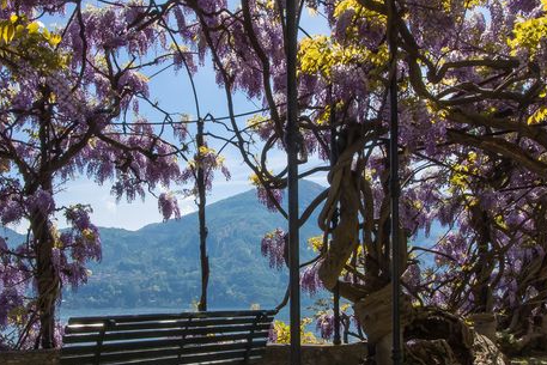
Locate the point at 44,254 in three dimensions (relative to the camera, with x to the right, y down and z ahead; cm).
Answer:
(-267, 84, 767)

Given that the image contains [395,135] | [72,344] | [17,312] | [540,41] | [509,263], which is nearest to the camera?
[72,344]

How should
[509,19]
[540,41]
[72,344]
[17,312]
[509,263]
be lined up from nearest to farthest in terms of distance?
[72,344] → [540,41] → [17,312] → [509,19] → [509,263]

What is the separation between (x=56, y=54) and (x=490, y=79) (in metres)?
4.70

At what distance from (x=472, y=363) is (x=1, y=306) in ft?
17.9

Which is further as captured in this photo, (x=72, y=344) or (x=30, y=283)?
(x=30, y=283)

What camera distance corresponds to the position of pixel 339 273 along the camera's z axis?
6.42 metres

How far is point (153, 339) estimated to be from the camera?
4.21 metres

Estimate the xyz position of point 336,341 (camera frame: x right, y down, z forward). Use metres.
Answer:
(0.62, 1.57, 6.63)

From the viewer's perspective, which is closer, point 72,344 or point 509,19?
point 72,344

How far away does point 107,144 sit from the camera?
8.89 m

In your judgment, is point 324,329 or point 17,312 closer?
point 17,312

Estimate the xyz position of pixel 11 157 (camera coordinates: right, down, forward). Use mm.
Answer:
(-2966, -283, 7442)

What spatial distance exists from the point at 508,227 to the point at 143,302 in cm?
4298

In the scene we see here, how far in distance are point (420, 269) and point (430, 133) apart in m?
4.65

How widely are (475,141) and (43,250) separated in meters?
4.98

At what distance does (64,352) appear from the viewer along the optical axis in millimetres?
3766

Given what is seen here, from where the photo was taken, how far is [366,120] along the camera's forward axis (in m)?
6.92

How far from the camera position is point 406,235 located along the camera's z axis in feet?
28.2

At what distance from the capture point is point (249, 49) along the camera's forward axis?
8.02m

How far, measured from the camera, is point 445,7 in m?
6.73

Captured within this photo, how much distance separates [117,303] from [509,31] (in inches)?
1964

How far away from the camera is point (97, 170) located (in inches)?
352
